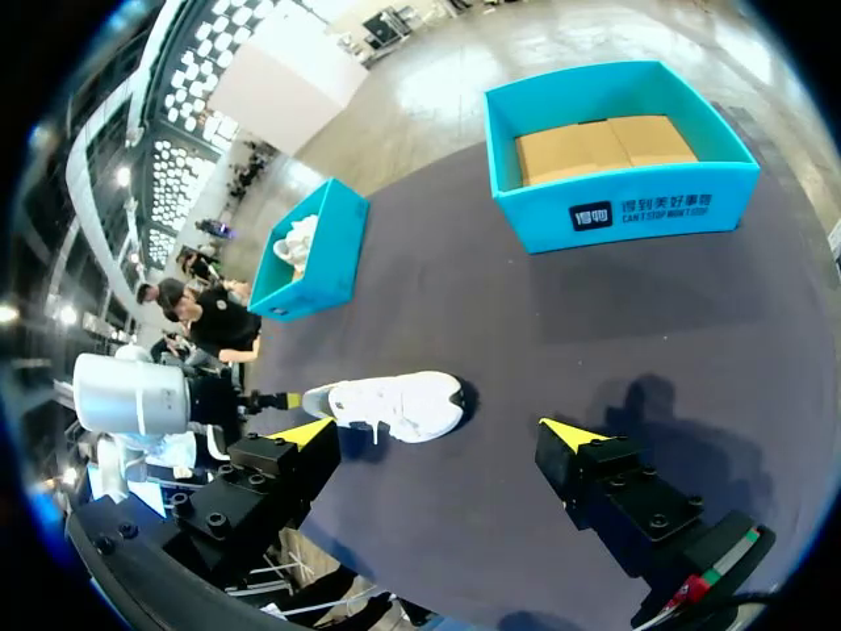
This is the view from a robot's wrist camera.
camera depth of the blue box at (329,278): 0.569 metres
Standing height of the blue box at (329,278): 0.139 metres
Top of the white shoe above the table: 0.110 metres
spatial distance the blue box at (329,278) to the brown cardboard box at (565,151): 0.551 metres
